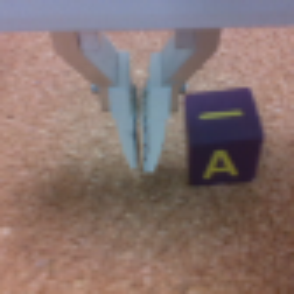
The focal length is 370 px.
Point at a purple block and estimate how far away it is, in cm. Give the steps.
Pixel: (225, 134)
Endpoints: (221, 93), (227, 181)
Apparent size = √((227 - 221)² + (181 - 93)²) = 88 px
True size ≈ 4.4 cm
Depth = focal length · true size / apparent size = 370 · 4.4 / 88 = 18.5 cm
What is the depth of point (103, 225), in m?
0.18
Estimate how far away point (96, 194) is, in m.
0.20
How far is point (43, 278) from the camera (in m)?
0.17
